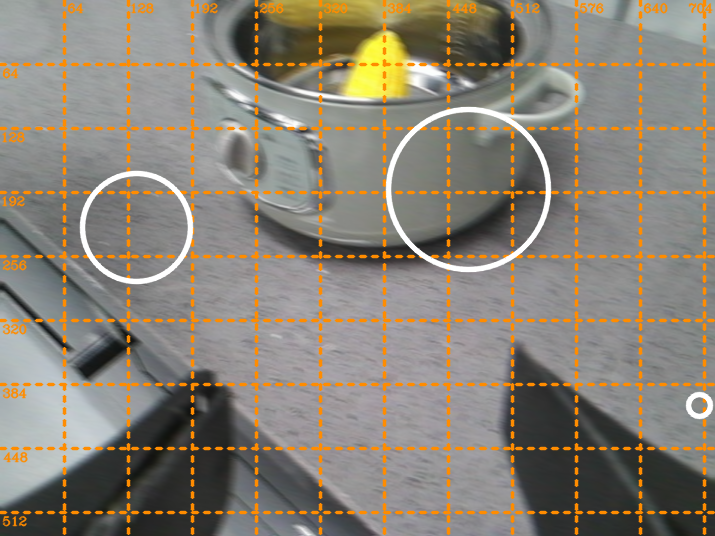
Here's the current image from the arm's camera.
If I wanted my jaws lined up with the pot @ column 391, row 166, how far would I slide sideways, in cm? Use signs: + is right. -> 1.8
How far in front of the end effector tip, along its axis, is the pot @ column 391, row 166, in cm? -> 23.3
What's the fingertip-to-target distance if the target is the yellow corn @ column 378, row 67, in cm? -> 34.9
